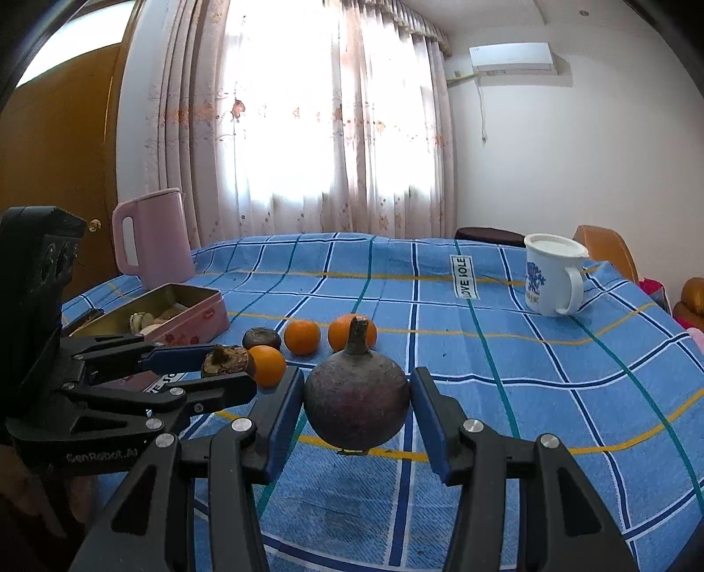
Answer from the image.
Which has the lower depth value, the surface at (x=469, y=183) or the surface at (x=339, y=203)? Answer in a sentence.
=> The surface at (x=339, y=203) is closer.
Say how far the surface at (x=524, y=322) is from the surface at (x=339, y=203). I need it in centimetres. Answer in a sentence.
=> The distance is about 137 cm.
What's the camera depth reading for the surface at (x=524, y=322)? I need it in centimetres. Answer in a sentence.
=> I'd say 29 cm.
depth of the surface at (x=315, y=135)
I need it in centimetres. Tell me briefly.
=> Roughly 127 cm from the viewpoint.
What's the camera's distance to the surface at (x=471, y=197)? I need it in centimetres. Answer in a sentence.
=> The depth is 227 cm.
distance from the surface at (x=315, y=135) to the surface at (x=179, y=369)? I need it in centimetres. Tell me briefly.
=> Around 148 cm.
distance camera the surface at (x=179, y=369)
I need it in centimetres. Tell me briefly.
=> 15 cm or so.
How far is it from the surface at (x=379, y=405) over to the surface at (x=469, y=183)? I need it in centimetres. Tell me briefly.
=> approx 268 cm
